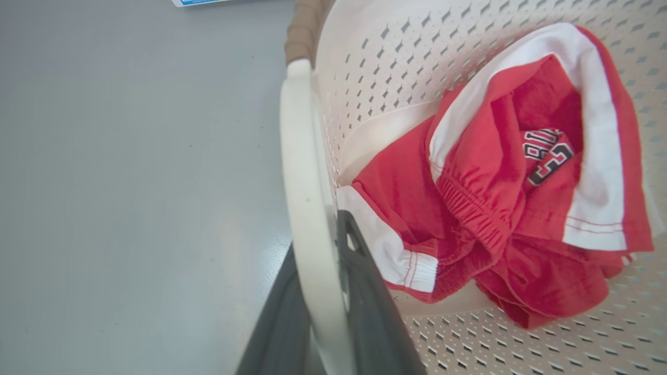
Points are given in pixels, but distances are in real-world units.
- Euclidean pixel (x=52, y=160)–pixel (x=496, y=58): 0.372 m
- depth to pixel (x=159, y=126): 0.225 m
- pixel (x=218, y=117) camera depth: 0.227 m
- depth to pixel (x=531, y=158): 0.175 m
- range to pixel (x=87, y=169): 0.220 m
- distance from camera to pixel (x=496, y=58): 0.160 m
